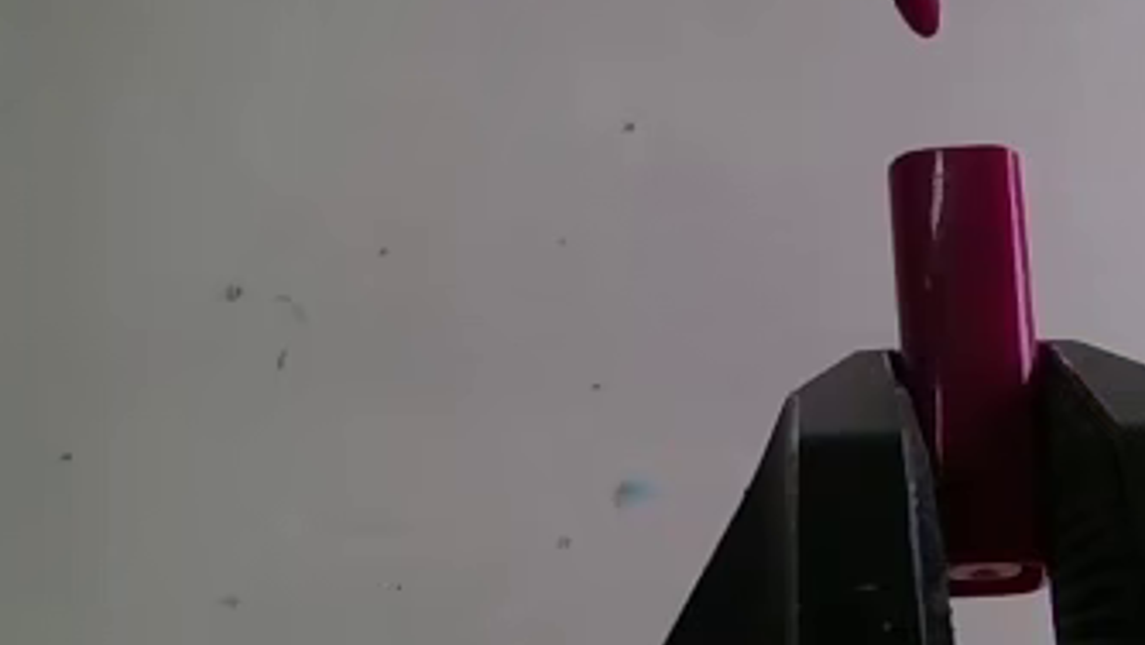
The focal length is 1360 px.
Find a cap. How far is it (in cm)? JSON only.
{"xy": [958, 334], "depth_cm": 9.8}
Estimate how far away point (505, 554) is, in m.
0.165
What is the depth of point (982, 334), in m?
0.098
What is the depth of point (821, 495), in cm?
7.5
